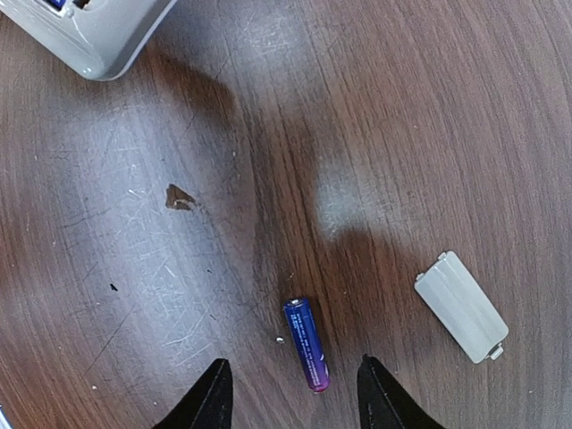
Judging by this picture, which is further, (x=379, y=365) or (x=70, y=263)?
(x=70, y=263)

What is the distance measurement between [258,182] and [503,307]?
135mm

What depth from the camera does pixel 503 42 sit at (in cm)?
11.6

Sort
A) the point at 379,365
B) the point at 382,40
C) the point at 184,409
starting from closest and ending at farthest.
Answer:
the point at 184,409, the point at 379,365, the point at 382,40

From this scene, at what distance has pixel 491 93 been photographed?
0.118 metres

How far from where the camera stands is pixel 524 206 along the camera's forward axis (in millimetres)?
120

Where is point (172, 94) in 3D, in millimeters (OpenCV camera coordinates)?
(-54, -54, 123)

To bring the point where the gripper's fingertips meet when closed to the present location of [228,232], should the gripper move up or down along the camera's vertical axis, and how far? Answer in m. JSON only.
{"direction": "up", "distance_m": 0.046}

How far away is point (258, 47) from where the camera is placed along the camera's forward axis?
0.121 metres

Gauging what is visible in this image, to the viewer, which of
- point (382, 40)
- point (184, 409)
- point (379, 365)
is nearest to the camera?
point (184, 409)

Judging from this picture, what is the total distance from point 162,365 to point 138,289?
4.1cm

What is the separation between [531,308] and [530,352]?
2.9 centimetres

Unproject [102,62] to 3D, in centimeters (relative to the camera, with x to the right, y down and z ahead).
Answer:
(-5.6, -4.5, 7.0)

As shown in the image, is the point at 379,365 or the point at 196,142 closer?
the point at 379,365

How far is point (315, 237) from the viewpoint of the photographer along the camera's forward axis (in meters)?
0.124

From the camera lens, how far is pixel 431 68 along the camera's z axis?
0.119 m

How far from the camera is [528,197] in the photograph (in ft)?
0.391

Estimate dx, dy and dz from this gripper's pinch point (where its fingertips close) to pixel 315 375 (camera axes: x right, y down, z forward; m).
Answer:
(0.009, 0.016, 0.026)

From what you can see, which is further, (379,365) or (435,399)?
(435,399)

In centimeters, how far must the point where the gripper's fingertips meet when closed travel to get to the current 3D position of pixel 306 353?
2.5

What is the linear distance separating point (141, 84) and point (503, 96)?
177 millimetres

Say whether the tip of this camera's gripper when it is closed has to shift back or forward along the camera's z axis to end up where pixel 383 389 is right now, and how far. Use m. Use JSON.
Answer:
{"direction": "back", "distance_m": 0.023}

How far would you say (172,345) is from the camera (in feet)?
0.421

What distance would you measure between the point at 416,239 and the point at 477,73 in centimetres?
8.8

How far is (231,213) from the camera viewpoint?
12.5 cm

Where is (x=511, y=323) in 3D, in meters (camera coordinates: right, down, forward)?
(0.116, 0.058, 0.122)

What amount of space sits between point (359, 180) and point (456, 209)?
0.153 ft
